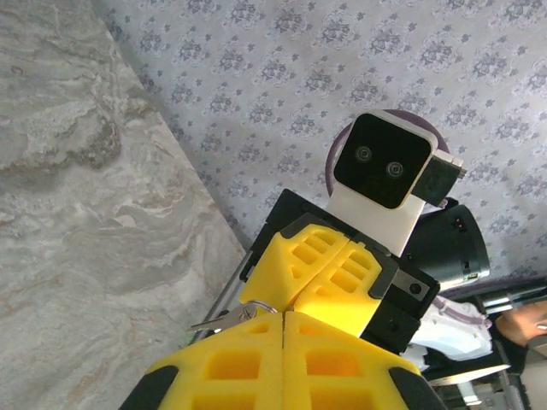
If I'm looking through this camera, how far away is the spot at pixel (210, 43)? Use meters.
0.646 m

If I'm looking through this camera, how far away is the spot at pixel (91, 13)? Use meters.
0.597 m

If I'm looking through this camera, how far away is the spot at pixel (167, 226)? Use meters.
0.557 m

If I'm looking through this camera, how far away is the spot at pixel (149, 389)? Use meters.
0.056 m

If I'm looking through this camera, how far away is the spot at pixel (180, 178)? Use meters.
0.638 m

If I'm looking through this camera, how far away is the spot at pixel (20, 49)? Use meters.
0.443 m

